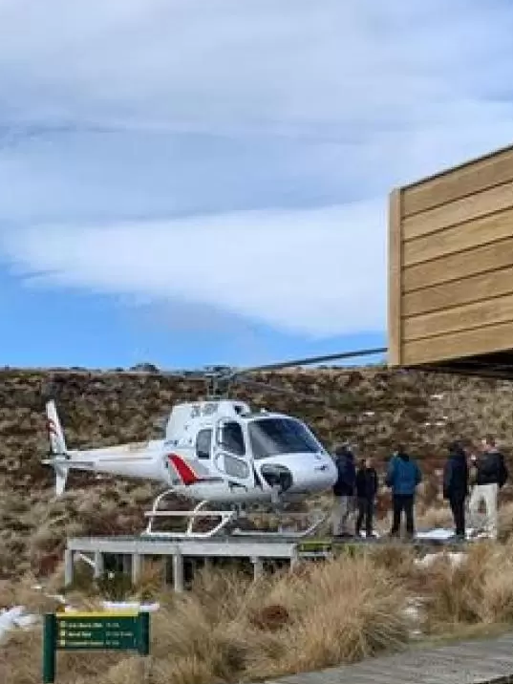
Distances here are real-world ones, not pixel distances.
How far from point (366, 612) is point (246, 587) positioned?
134 inches

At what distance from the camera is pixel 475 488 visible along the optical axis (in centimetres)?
1795

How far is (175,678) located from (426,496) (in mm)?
17193

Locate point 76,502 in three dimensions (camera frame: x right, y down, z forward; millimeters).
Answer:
(-4362, 3917, 27250)

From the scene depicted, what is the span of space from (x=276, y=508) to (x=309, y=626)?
8.46 metres

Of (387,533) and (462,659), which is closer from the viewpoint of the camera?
(462,659)

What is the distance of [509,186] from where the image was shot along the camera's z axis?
6520 millimetres

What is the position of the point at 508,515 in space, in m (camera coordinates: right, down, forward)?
(3.98, 2.74, 17.60)

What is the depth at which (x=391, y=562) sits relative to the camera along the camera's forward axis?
43.8 ft

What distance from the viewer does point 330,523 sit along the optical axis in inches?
768

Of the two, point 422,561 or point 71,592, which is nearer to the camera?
point 422,561

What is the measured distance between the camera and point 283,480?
55.5ft

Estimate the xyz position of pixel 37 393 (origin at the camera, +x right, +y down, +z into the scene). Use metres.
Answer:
(-8.27, 1.95, 42.73)

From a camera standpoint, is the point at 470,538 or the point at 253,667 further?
the point at 470,538

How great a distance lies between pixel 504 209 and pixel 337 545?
28.0ft

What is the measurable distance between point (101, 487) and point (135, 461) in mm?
9961

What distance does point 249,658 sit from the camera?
31.9 feet

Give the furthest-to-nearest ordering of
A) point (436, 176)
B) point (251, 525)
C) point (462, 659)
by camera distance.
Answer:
point (251, 525), point (462, 659), point (436, 176)

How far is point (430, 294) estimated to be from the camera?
23.4 ft

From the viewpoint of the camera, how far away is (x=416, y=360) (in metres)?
7.26

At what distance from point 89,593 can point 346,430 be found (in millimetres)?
21924

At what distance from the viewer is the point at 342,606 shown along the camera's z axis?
10096 millimetres

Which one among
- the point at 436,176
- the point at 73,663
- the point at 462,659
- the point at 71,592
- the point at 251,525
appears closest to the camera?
the point at 436,176
